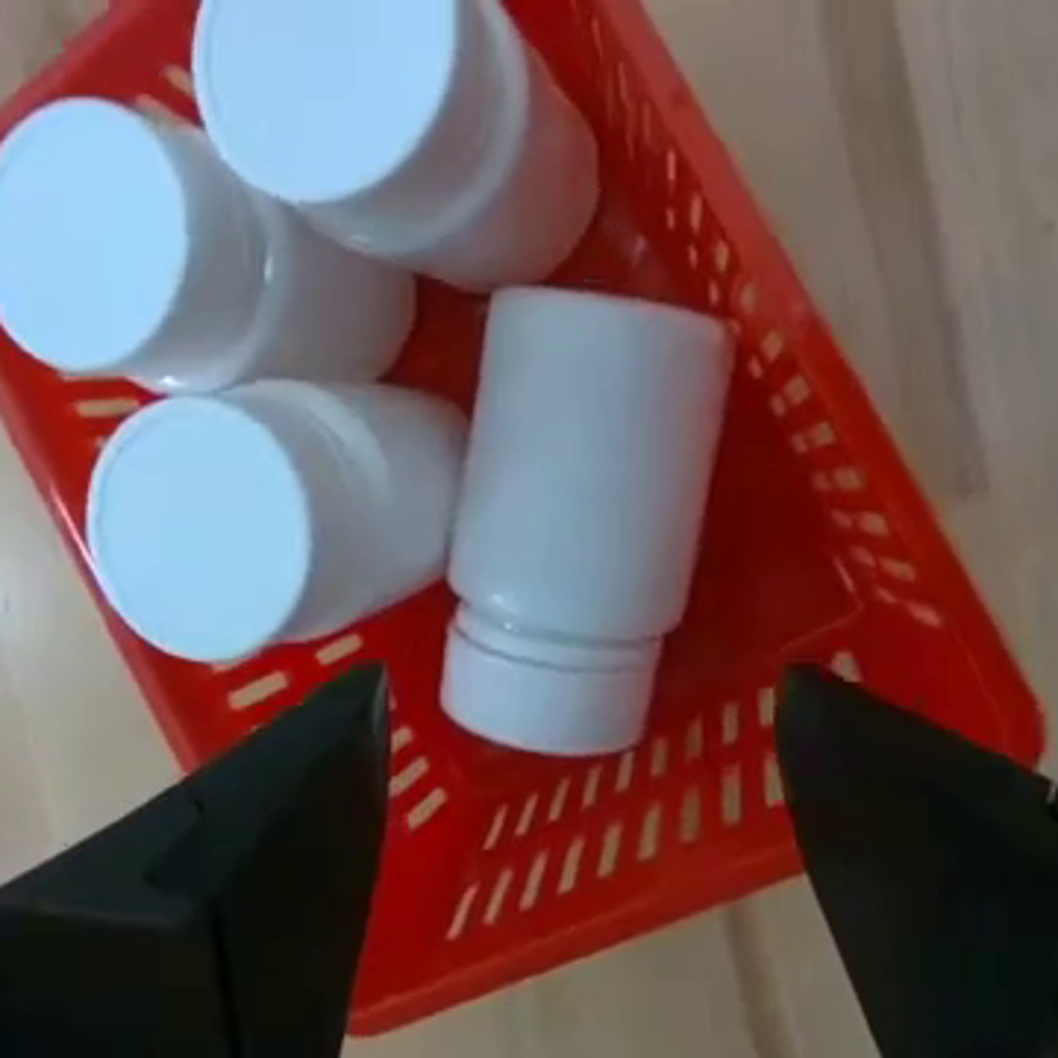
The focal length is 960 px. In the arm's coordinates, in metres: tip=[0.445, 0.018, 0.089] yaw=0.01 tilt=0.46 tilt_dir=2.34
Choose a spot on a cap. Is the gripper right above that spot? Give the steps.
Cap: at (545, 692)
Spot straight below the gripper: (686, 630)
Gap right in the picture ≈ -0.015 m
Gap up in the picture ≈ -0.005 m
Picture right, in the arm's axes = (cos(yaw), sin(yaw)) = (cos(0.01), sin(0.01)) = (1.000, 0.010)
Picture up, in the arm's axes = (-sin(yaw), cos(yaw)) = (-0.010, 1.000)
Move = gap right * picture right + gap up * picture up = -0.015 * (1.000, 0.010) + (-0.005) * (-0.010, 1.000) = (-0.015, -0.005) m
New position = tip + move = (0.445, 0.018) + (-0.015, -0.005) = (0.430, 0.013) m
Distance to move = sqrt((-0.015)^2 + (-0.005)^2) = 0.016 m
Lined up (within 0.02 m)? 0.016 < 0.02, so yes
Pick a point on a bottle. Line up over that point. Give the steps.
Bottle: at (603, 377)
Spot straight below the gripper: (686, 630)
Gap right in the picture ≈ -0.005 m
Gap up in the picture ≈ 0.042 m
Picture right, in the arm's axes = (cos(yaw), sin(yaw)) = (cos(0.01), sin(0.01)) = (1.000, 0.010)
Picture up, in the arm's axes = (-sin(yaw), cos(yaw)) = (-0.010, 1.000)
Move = gap right * picture right + gap up * picture up = -0.005 * (1.000, 0.010) + 0.042 * (-0.010, 1.000) = (-0.005, 0.042) m
New position = tip + move = (0.445, 0.018) + (-0.005, 0.042) = (0.440, 0.060) m
Distance to move = sqrt((-0.005)^2 + 0.042^2) = 0.042 m
Lined up already (within 0.02 m)? 0.042 >= 0.02, so no
